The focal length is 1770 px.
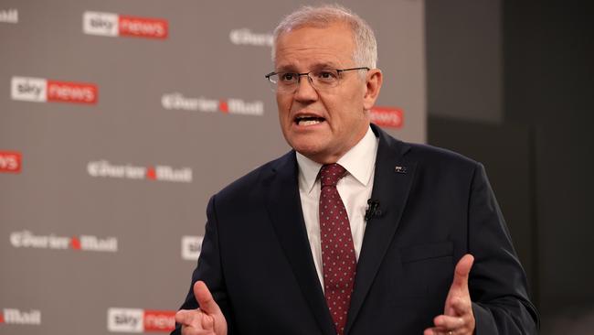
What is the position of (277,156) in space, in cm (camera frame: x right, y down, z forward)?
(-10, -6, 941)

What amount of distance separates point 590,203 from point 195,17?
8.95 ft

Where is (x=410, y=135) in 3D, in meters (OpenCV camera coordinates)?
(0.63, -0.18, 9.77)

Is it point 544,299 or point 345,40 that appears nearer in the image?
point 345,40

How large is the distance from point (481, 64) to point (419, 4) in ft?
2.21

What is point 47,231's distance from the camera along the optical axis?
28.8 feet

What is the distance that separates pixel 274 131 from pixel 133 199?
2.95 ft

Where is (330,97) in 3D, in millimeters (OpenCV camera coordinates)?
(90, -189, 4789)

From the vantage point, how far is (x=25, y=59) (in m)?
9.02

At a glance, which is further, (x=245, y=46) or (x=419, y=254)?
(x=245, y=46)

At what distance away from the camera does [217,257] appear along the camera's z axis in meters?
4.88

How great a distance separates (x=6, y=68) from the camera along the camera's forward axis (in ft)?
29.3

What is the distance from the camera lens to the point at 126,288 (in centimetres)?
889

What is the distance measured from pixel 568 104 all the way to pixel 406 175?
19.8 feet

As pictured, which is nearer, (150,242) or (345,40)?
(345,40)

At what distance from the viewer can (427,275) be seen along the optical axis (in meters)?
4.39

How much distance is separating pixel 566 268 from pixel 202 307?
6.26 m

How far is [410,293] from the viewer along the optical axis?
4359mm

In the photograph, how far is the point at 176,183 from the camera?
9.14m

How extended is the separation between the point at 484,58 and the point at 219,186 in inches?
82.1

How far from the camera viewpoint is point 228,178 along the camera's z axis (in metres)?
9.29
